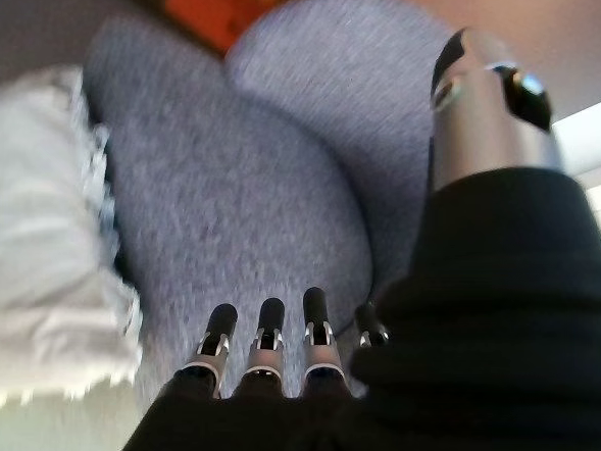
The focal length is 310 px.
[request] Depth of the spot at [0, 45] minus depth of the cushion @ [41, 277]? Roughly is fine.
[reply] About 37 cm.
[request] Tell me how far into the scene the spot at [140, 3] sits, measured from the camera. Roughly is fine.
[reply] About 102 cm.
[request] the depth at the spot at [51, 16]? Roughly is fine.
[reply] About 79 cm.
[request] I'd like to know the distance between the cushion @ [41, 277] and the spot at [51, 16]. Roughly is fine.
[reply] About 84 cm.
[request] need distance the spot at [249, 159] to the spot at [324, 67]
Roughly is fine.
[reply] About 24 cm.
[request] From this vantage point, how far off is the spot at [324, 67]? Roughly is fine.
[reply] About 59 cm.
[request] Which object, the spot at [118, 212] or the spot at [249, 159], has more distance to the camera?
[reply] The spot at [249, 159].
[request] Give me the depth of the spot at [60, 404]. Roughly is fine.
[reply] About 54 cm.
